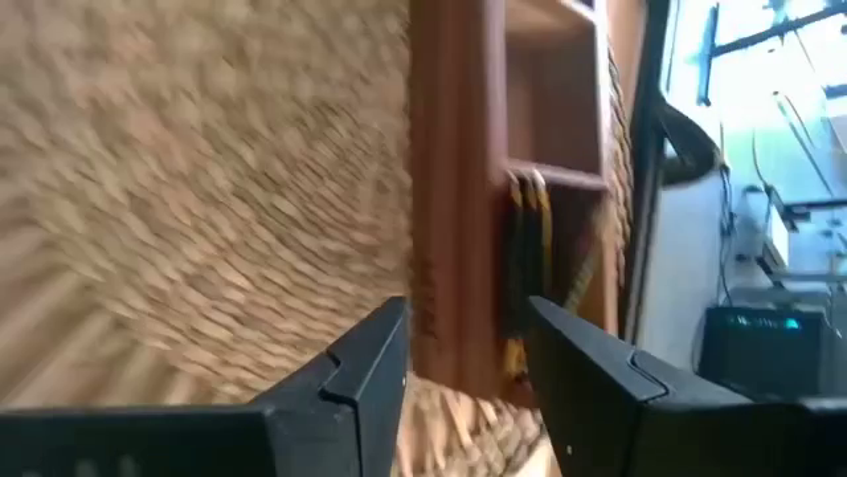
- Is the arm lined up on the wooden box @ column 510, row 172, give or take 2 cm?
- No
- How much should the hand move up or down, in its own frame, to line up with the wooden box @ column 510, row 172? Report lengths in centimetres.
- 2.4 cm up
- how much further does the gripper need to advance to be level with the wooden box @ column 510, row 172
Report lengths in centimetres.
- Around 5.8 cm
